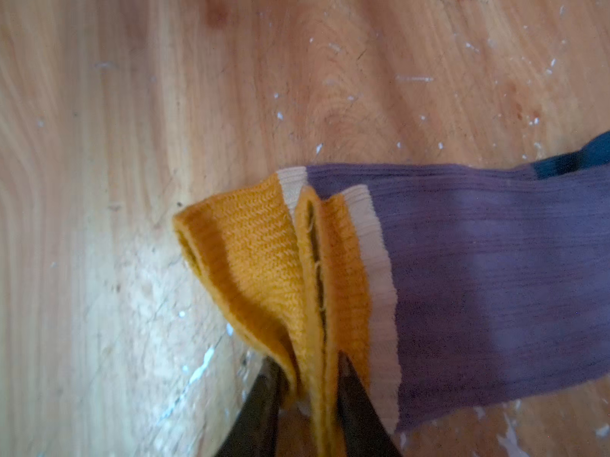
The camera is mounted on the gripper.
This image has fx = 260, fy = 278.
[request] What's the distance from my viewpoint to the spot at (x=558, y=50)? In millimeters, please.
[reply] 151 millimeters
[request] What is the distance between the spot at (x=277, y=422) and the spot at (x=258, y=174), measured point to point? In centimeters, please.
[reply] 8.8 centimeters
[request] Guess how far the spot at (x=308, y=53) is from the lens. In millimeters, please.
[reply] 127 millimeters
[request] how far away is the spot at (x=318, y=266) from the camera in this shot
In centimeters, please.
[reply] 8.8 centimeters
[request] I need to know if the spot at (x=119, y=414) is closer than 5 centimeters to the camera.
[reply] no
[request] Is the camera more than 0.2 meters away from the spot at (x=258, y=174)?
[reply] no
